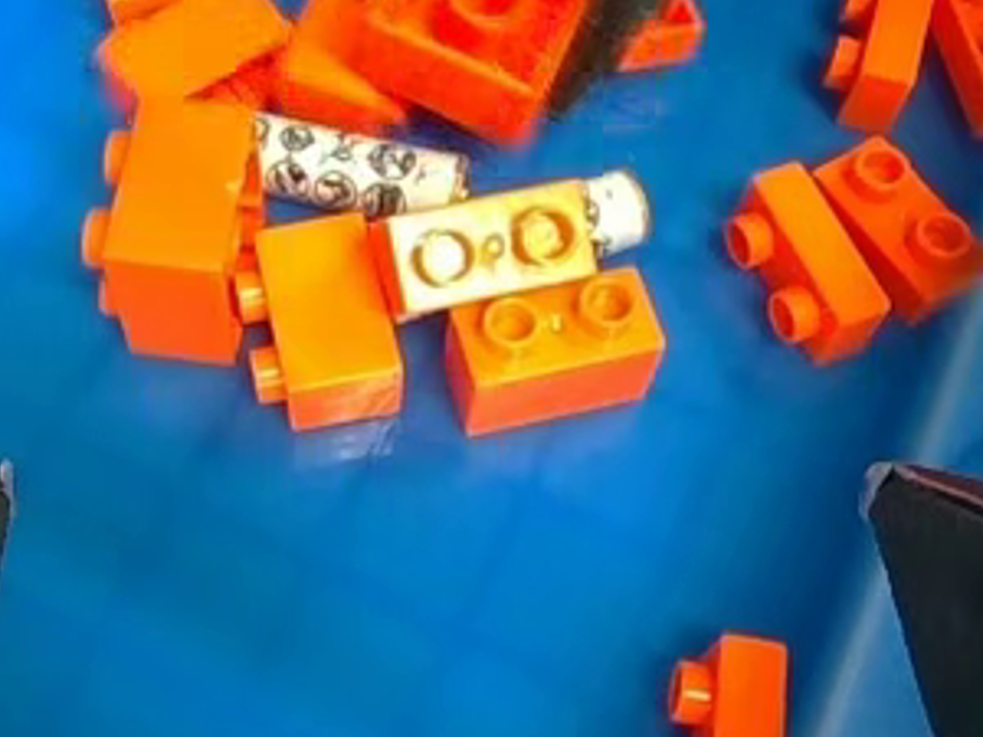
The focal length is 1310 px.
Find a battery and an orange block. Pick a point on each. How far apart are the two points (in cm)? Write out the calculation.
Battery: pixel (322, 168), depth ≈ 21.5 cm
Orange block: pixel (788, 234), depth ≈ 20.7 cm
Offset across the image ≈ 7.5 cm
Depth offset = 21.5 − 20.7 = 0.8 cm
Total distance = √(offset across the image² + depth offset²) = √(7.5² + 0.8²) = 7.5 cm
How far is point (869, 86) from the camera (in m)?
0.221
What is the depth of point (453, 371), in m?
0.205
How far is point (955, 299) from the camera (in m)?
0.211
